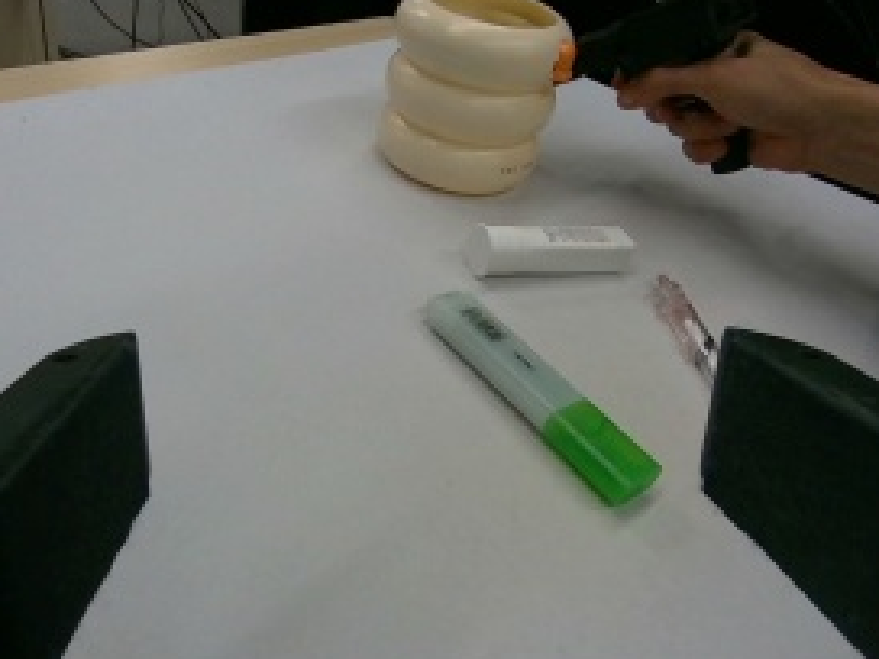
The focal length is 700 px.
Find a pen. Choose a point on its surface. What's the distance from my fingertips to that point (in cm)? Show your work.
Where the fingertips would meet: pixel (430, 363), depth ≈ 11.4 cm
Pen: pixel (573, 424), depth ≈ 26.8 cm
Ahead = object depth - fingertip depth = 26.8 - 11.4 = 15.4 cm
Right of the fingertips ≈ 6.8 cm
Down from the fingertips ≈ 3.4 cm
Distance = √(ahead² + right² + down²) = √(15.4² + 6.8² + 3.4²) = 17.2 cm
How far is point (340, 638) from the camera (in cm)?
20.6
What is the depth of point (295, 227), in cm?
37.0
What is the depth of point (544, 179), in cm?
46.3
